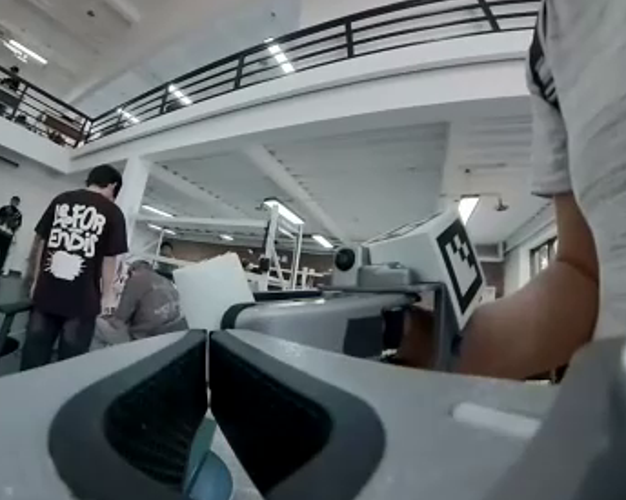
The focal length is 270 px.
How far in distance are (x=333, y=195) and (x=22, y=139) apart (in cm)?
562.5

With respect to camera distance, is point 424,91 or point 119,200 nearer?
point 424,91

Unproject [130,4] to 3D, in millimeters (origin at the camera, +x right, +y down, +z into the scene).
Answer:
(-3628, -5533, 3639)

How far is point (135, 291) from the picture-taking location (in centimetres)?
168.1

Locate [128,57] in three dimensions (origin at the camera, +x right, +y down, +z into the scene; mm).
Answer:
(-3617, -4093, 3935)

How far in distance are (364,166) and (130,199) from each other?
308.6 cm

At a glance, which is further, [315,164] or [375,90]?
[315,164]

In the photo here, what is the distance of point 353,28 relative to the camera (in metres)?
2.414

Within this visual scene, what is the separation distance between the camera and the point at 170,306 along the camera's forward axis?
179.9 cm

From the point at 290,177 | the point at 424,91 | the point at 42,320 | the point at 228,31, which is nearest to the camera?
the point at 42,320

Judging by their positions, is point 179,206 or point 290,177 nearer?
point 290,177

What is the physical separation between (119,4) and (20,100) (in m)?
3.164

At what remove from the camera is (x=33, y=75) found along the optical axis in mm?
3823

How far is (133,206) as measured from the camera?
9.739 feet

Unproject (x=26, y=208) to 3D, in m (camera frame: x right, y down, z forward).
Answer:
(-5.305, -0.591, 3.267)

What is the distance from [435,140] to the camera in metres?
2.850

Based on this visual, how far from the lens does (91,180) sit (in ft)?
4.034

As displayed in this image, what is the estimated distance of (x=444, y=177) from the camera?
10.173ft

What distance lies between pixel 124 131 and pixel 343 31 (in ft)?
10.620

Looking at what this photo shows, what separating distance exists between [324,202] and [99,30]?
6.840 m

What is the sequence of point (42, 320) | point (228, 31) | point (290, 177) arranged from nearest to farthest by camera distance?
point (42, 320) → point (290, 177) → point (228, 31)

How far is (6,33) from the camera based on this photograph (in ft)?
8.302

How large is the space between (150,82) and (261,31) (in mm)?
3146
